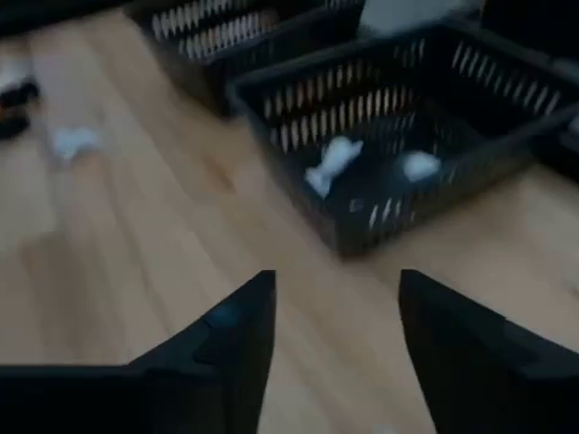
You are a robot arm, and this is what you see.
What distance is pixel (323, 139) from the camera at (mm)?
248 mm from the camera.
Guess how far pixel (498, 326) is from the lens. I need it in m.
It's roughly 0.070 m from the lens.
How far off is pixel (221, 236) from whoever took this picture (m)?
0.209 m from the camera.
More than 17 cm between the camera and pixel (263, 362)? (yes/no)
No
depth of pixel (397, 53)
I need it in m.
0.243 m.
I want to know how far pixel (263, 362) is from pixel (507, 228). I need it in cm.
About 16.5 cm.
